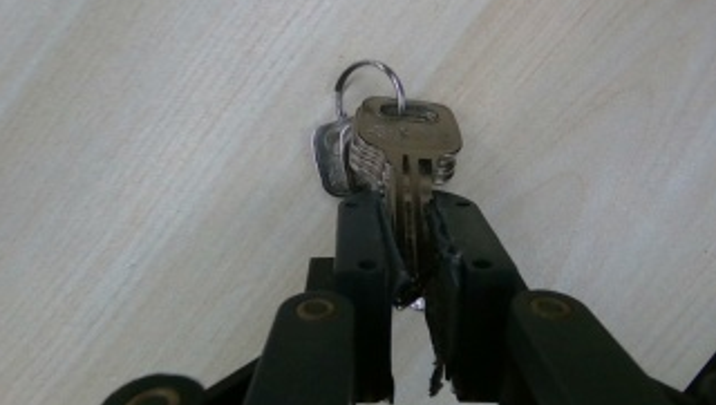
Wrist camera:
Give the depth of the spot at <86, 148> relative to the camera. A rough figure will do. I'd estimate 0.13 metres.
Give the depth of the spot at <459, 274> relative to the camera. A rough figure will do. I'd estimate 0.07 metres.
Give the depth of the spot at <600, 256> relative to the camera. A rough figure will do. I'd estimate 0.13 metres.
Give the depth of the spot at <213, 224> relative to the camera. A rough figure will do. I'd estimate 0.13 metres.
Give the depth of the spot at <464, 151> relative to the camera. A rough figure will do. I'd estimate 0.13 metres.
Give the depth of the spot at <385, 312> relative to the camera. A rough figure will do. I'd estimate 0.07 metres.
